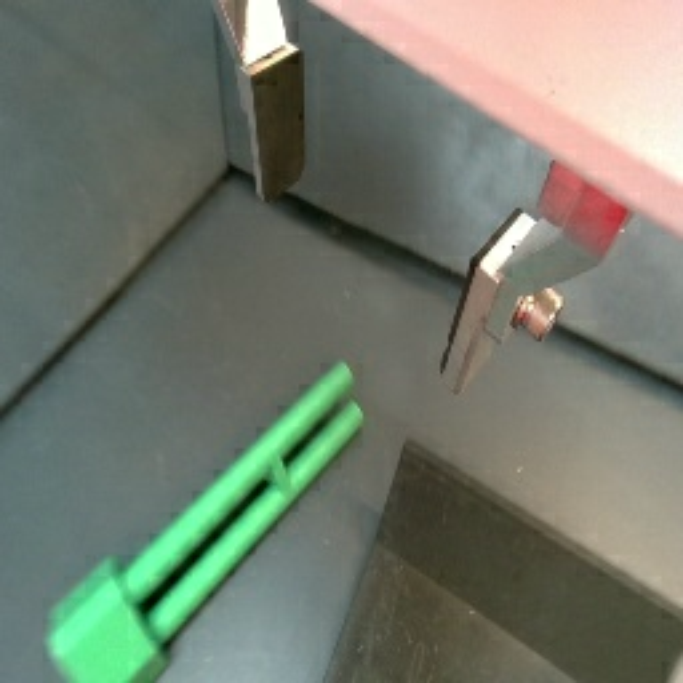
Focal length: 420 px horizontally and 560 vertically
In this picture, how far from the camera is point (310, 172)? Answer in centimeters. 31.6
How much distance separates the camera from point (134, 220)? Answer in centimeters. 28.6
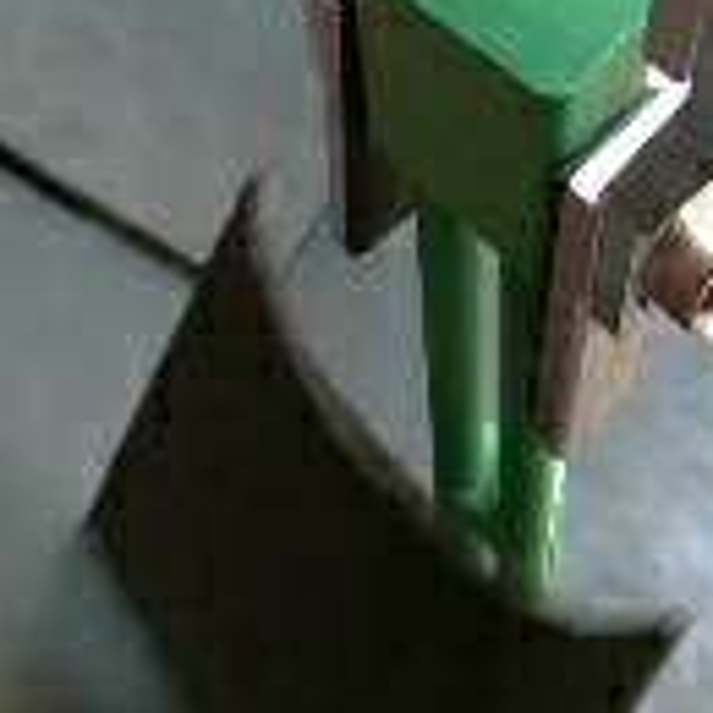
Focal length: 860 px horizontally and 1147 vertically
In this picture, how far from the camera is point (46, 617)? Answer in centimeters. 17.0
How much distance separates the camera from point (19, 545)? Answer in centimeters. 18.2
